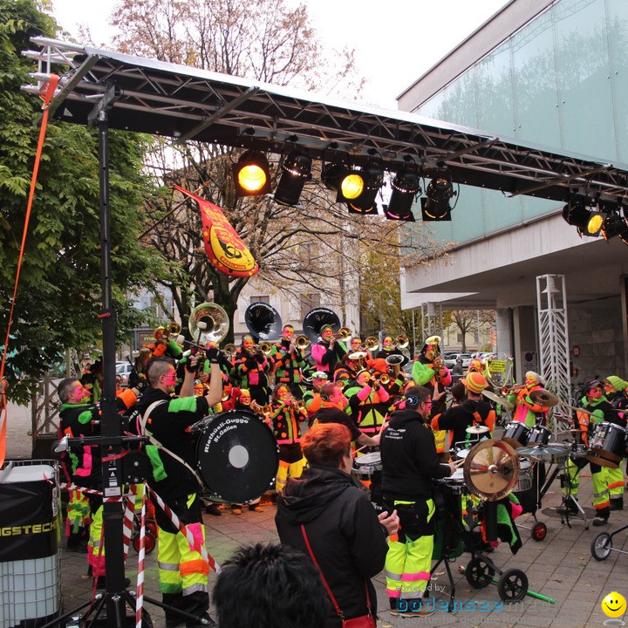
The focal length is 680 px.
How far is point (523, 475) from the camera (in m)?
6.395
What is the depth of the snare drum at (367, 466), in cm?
672.7
